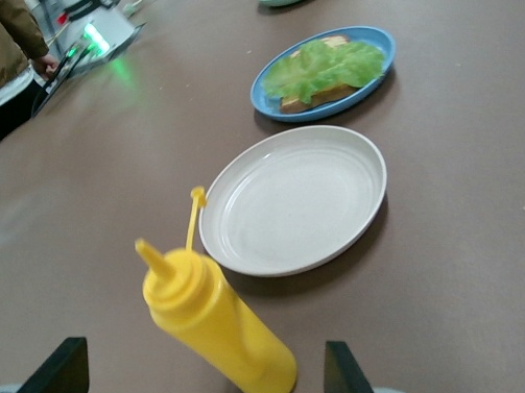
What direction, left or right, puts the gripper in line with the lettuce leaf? right
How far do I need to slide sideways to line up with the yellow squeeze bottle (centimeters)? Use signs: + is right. -1.1
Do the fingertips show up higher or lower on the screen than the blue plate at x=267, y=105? lower
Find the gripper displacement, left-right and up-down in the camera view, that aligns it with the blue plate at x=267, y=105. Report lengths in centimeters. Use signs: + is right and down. (+5.7, -14.5)
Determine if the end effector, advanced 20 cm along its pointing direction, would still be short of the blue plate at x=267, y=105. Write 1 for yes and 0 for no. 1
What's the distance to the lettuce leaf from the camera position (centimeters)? 52.0
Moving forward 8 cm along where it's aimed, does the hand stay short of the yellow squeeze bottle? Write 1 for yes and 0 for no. 0
